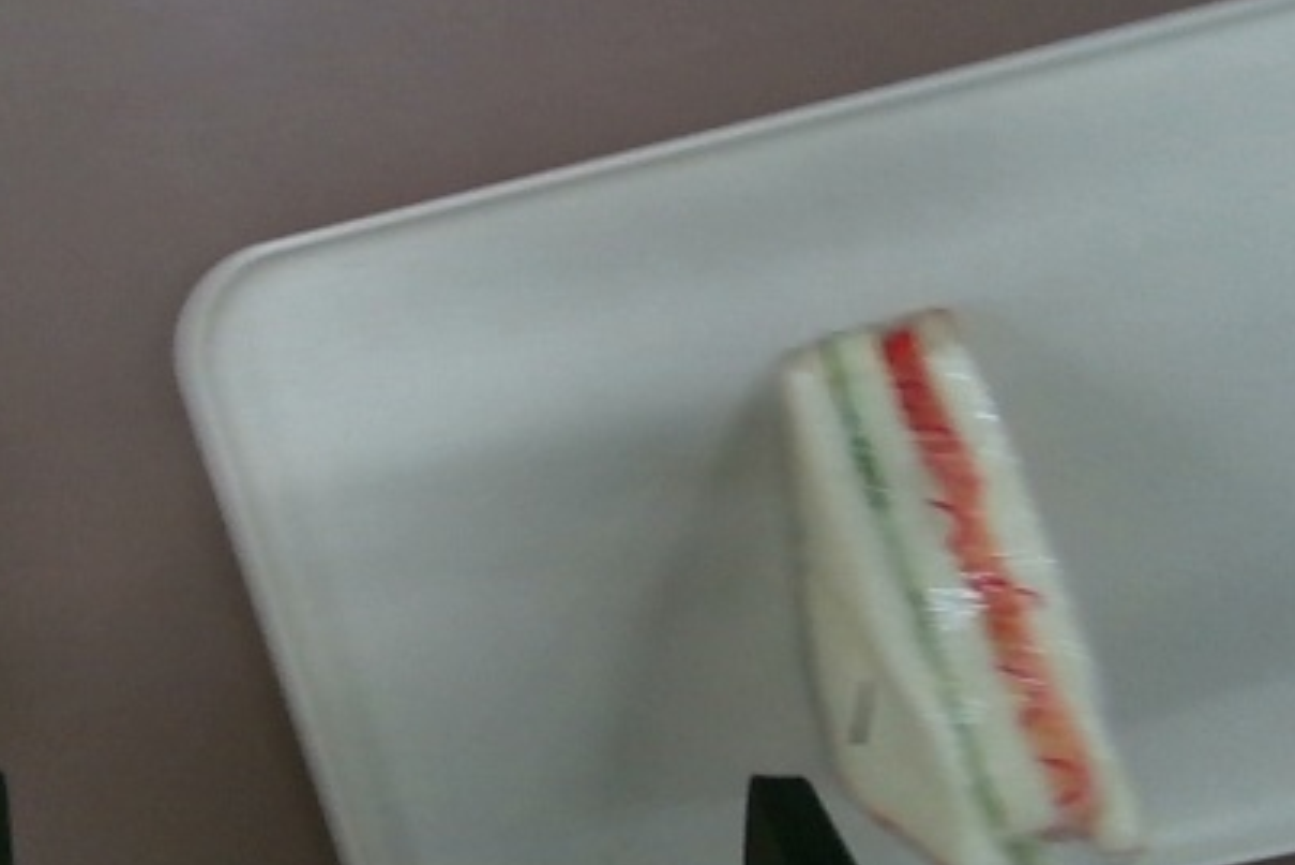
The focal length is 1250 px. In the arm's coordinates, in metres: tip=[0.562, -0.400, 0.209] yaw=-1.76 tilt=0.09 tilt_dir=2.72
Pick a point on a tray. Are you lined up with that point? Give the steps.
Tray: pixel (506, 535)
Where the gripper would land: (449, 392)
Offset right in the image ≈ 0.016 m
Offset up in the image ≈ -0.045 m
Image right, in the arm's axes = (cos(yaw), sin(yaw)) = (cos(-1.76), sin(-1.76)) = (-0.188, -0.982)
Image up, in the arm's axes = (-sin(yaw), cos(yaw)) = (0.982, -0.188)
Move = offset right × image right + offset up × image up = 0.016 × (-0.188, -0.982) + (-0.045) × (0.982, -0.188) = (-0.047, -0.007) m
New position = tip + move = (0.562, -0.400) + (-0.047, -0.007) = (0.515, -0.407) m
Distance to move = √((-0.047)² + (-0.007)²) = 0.048 m
Lined up (within 0.02 m)? 0.048 ≥ 0.02, so no
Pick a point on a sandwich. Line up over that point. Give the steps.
Sandwich: pixel (952, 602)
Where the gripper would land: (449, 392)
Offset right in the image ≈ 0.125 m
Offset up in the image ≈ -0.037 m
Image right, in the arm's axes = (cos(yaw), sin(yaw)) = (cos(-1.76), sin(-1.76)) = (-0.188, -0.982)
Image up, in the arm's axes = (-sin(yaw), cos(yaw)) = (0.982, -0.188)
Move = offset right × image right + offset up × image up = 0.125 × (-0.188, -0.982) + (-0.037) × (0.982, -0.188) = (-0.060, -0.116) m
New position = tip + move = (0.562, -0.400) + (-0.060, -0.116) = (0.502, -0.516) m
Distance to move = √((-0.060)² + (-0.116)²) = 0.131 m
Lined up already (within 0.02 m)? 0.131 ≥ 0.02, so no
